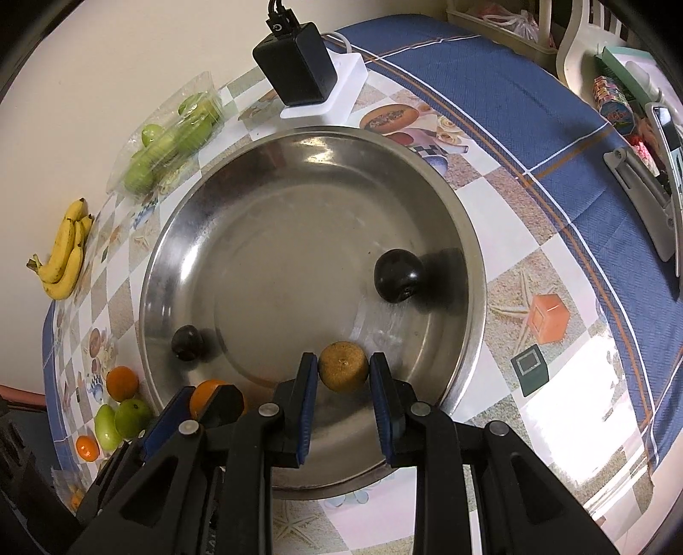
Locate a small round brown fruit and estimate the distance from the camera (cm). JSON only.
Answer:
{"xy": [343, 367], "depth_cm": 12.1}

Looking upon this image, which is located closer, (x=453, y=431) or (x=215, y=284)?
(x=453, y=431)

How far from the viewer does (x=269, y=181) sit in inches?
7.23

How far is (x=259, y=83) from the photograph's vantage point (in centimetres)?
25.6

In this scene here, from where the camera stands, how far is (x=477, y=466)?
0.062 m

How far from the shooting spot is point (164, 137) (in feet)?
0.663

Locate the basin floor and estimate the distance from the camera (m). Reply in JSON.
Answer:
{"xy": [277, 239], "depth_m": 0.178}

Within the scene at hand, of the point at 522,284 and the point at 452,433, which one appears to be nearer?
the point at 452,433

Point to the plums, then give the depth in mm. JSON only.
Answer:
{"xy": [187, 342], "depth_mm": 159}

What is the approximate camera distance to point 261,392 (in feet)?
0.511

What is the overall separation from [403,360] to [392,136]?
0.538ft

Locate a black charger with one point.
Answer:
[294, 63]

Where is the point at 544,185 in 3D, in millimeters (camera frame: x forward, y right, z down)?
(133, 145, -77)

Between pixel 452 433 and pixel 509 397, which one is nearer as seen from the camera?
pixel 452 433

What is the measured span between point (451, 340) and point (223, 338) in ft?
0.488

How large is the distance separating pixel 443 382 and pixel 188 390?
14.6 cm

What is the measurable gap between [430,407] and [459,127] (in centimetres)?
19.9

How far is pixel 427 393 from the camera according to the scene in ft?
0.364

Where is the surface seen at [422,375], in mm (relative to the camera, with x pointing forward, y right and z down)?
(124, 42, 41)

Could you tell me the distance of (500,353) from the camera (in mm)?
122

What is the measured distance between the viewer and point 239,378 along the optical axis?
162mm
